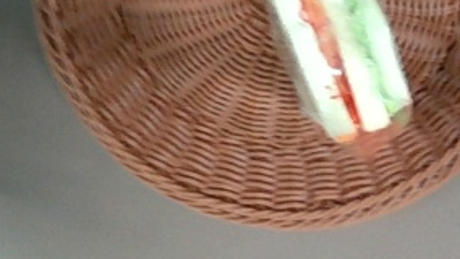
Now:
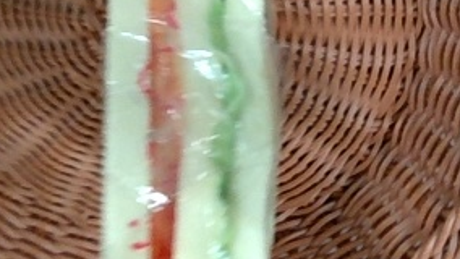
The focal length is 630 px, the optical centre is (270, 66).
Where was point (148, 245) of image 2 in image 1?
[339, 96]
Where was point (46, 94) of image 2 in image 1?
[234, 65]
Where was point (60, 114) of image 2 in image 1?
[247, 75]
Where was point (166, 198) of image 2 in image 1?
[339, 71]
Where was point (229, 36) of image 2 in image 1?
out of view
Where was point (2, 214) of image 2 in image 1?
[231, 154]
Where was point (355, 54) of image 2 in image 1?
out of view
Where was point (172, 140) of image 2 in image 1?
[330, 39]
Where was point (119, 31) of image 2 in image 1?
out of view
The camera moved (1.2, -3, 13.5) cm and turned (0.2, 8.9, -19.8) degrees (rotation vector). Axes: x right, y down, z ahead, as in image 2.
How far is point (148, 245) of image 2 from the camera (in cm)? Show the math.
Match in image 1: (339, 96)
Lens distortion: small
With the camera's turn undone = (339, 96) rotated by (-0.2, -8.9, 19.8) degrees = (228, 103)
Parallax in y = 103 − 245 = -142 px
Pixels from centre = 103 − 66 = 37 px
Depth = (focal length × move down − pixels from centre × move ahead) / parallax = (630 × (-3) − 37 × 13.5) / (-142) = (-1890 − 499.5) / (-142) = -2389.5 / (-142) = 16.8 cm
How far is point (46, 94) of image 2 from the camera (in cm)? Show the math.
Match in image 1: (234, 65)
Lens distortion: small
With the camera's turn undone = (234, 65) rotated by (-0.2, -8.9, 19.8) degrees = (138, 38)
Parallax in x = 138 − 46 = 92 px
Pixels from centre = 138 − 270 = -132 px
Depth = (focal length × move right − pixels from centre × move ahead) / parallax = (630 × 1.2 − (-132) × 13.5) / 92 = (756 − (-1782)) / 92 = 2538 / 92 = 27.6 cm
